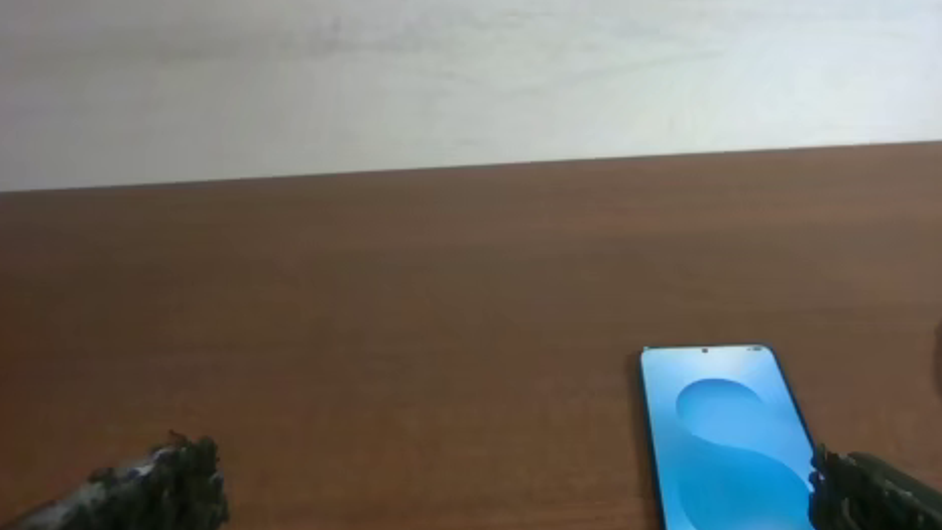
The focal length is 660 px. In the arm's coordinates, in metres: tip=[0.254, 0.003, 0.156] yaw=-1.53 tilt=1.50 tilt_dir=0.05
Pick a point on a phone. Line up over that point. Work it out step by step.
Phone: at (725, 422)
Going straight down, the gripper lands: below the picture
Error right in the picture ≈ 0.083 m
Error up in the picture ≈ 0.171 m
Picture right, in the arm's axes = (cos(yaw), sin(yaw)) = (cos(-1.53), sin(-1.53)) = (0.041, -0.999)
Picture up, in the arm's axes = (-sin(yaw), cos(yaw)) = (0.999, 0.041)
Move = error right * picture right + error up * picture up = 0.083 * (0.041, -0.999) + 0.171 * (0.999, 0.041) = (0.174, -0.076) m
Goal = tip + move = (0.254, 0.003) + (0.174, -0.076) = (0.428, -0.073) m
Distance to move = sqrt(0.174^2 + (-0.076)^2) = 0.190 m
Already lined up (within 0.02 m)? 0.190 >= 0.02, so no
